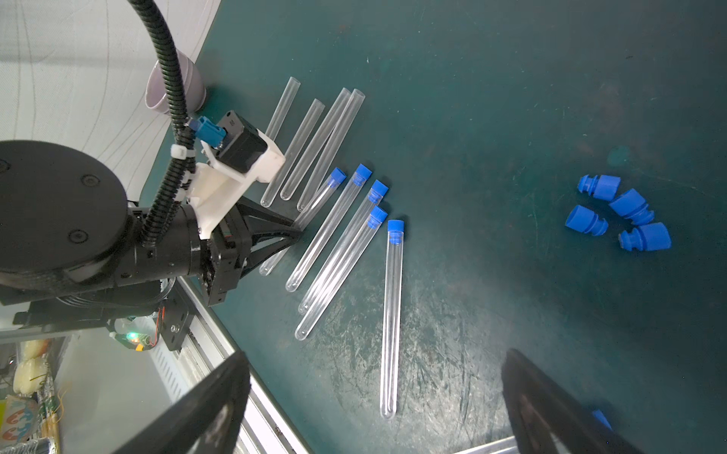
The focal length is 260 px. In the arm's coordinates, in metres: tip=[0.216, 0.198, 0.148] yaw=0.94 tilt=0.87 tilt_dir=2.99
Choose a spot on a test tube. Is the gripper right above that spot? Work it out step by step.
Test tube: pixel (357, 98)
Where the gripper would land: (451, 331)
Gap right in the picture ≈ -0.090 m
Gap up in the picture ≈ 0.242 m
Picture right, in the arm's axes = (cos(yaw), sin(yaw)) = (cos(0.94), sin(0.94)) = (0.590, 0.808)
Picture up, in the arm's axes = (-sin(yaw), cos(yaw)) = (-0.808, 0.590)
Move = gap right * picture right + gap up * picture up = -0.090 * (0.590, 0.808) + 0.242 * (-0.808, 0.590) = (-0.249, 0.070) m
New position = tip + move = (0.216, 0.198) + (-0.249, 0.070) = (-0.033, 0.268) m
Distance to move = sqrt((-0.249)^2 + 0.070^2) = 0.259 m
Lined up (within 0.02 m)? 0.259 >= 0.02, so no
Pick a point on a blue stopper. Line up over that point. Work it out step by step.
Blue stopper: pixel (584, 221)
Where the gripper would land: (451, 331)
Gap right in the picture ≈ 0.097 m
Gap up in the picture ≈ 0.071 m
Picture right, in the arm's axes = (cos(yaw), sin(yaw)) = (cos(0.94), sin(0.94)) = (0.590, 0.808)
Picture up, in the arm's axes = (-sin(yaw), cos(yaw)) = (-0.808, 0.590)
Move = gap right * picture right + gap up * picture up = 0.097 * (0.590, 0.808) + 0.071 * (-0.808, 0.590) = (0.000, 0.120) m
New position = tip + move = (0.216, 0.198) + (0.000, 0.120) = (0.216, 0.318) m
Distance to move = sqrt(0.000^2 + 0.120^2) = 0.120 m
Lined up before the move (within 0.02 m)? 0.120 >= 0.02, so no
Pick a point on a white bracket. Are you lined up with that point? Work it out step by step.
White bracket: pixel (218, 186)
Where the gripper would land: (451, 331)
Gap right in the picture ≈ -0.153 m
Gap up in the picture ≈ 0.105 m
Picture right, in the arm's axes = (cos(yaw), sin(yaw)) = (cos(0.94), sin(0.94)) = (0.590, 0.808)
Picture up, in the arm's axes = (-sin(yaw), cos(yaw)) = (-0.808, 0.590)
Move = gap right * picture right + gap up * picture up = -0.153 * (0.590, 0.808) + 0.105 * (-0.808, 0.590) = (-0.175, -0.062) m
New position = tip + move = (0.216, 0.198) + (-0.175, -0.062) = (0.041, 0.136) m
Distance to move = sqrt((-0.175)^2 + (-0.062)^2) = 0.186 m
Lined up (within 0.02 m)? 0.186 >= 0.02, so no
